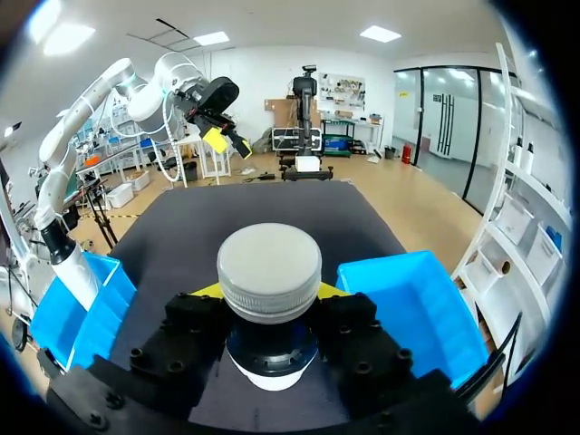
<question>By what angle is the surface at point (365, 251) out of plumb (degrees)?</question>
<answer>90</answer>
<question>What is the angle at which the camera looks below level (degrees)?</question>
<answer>33</answer>
